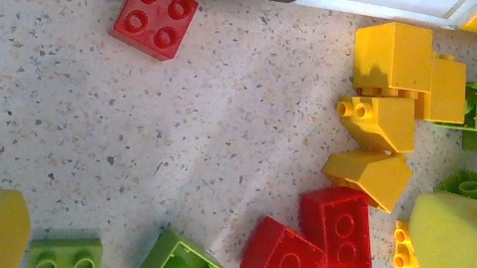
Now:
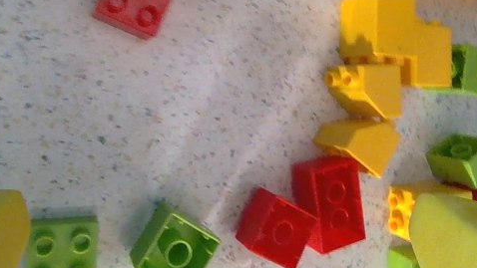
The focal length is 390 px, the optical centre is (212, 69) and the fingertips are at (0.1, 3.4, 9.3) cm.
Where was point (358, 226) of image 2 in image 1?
[365, 262]
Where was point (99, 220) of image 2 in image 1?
[102, 243]
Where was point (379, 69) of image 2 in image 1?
[394, 102]
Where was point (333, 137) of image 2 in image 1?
[343, 169]
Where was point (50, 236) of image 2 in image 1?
[52, 259]
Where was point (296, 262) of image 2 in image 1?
out of view
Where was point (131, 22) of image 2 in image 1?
[148, 42]
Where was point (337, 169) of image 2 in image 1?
[347, 202]
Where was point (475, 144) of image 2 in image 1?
out of view
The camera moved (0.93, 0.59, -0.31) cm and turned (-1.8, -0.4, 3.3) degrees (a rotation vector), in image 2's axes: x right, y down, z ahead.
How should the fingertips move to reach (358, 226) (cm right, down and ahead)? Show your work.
In image 1: (365, 262)
Lens distortion: small
Without the rotation = (365, 262) rotated by (1.8, 0.4, -3.3) degrees = (376, 238)
Shift in x = 376 - 358 = 18 px
Pixels from centre = 376 - 212 = 164 px
Depth = (focal length * move right - pixels from centre * move ahead) / shift = (390 * 0.93 - 164 * (-0.31)) / 18 = (362.7 - (-50.84)) / 18 = 413.54 / 18 = 23.0 cm
Right of the camera: about 8.7 cm
Down from the camera: about 9.4 cm
Offset = (right, down, depth) - fingertips = (8.7, 9.4, 23.0) - (0.1, 3.4, 9.3) = (8.6, 6.0, 13.7) cm
Would the fingertips close on that exact spot? no
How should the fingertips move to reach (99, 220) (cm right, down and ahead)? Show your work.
In image 1: (102, 243)
Lens distortion: small
Without the rotation = (102, 243) rotated by (1.8, 0.4, -3.3) degrees = (116, 234)
Shift in x = 116 - 99 = 17 px
Pixels from centre = 116 - 212 = -96 px
Depth = (focal length * move right - pixels from centre * move ahead) / shift = (390 * 0.93 - (-96) * (-0.31)) / 17 = (362.7 - 29.76) / 17 = 332.94 / 17 = 19.6 cm
Right of the camera = (x - centre x) * depth / focal length = (99 - 212) * 19.6 / 390 = -5.7 cm
Down from the camera = (y - centre y) * depth / focal length = (220 - 69) * 19.6 / 390 = 7.6 cm
Offset = (right, down, depth) - fingertips = (-5.7, 7.6, 19.6) - (0.1, 3.4, 9.3) = (-5.8, 4.2, 10.3) cm
Would the fingertips close on that exact spot? no
